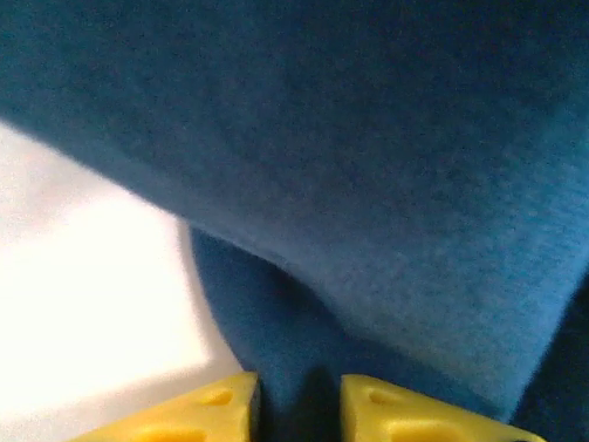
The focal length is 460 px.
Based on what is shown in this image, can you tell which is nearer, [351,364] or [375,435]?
[375,435]

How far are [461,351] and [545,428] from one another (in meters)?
0.033

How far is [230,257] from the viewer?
0.100 metres

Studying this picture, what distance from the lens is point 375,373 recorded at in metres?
0.093

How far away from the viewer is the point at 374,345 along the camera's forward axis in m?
0.090

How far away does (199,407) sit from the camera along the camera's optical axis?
0.250 feet

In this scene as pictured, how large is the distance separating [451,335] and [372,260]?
1.8cm

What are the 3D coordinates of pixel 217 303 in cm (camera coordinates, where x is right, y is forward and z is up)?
(-1.6, 9.7, -1.7)

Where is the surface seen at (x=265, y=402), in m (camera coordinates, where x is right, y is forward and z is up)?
(-0.005, 0.085, -0.034)

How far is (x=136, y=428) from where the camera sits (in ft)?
0.229

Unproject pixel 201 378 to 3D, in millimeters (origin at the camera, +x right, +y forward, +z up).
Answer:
(-20, 98, -34)

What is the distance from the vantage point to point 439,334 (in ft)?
0.249

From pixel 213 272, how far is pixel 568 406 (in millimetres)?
75

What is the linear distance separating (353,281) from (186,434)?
3.6 cm

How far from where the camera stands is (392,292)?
2.93 inches

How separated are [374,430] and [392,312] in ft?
0.062

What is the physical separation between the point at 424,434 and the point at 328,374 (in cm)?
2.4

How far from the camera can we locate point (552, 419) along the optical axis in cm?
9.0

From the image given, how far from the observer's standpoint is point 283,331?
0.093 m

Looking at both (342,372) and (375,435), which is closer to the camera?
(375,435)
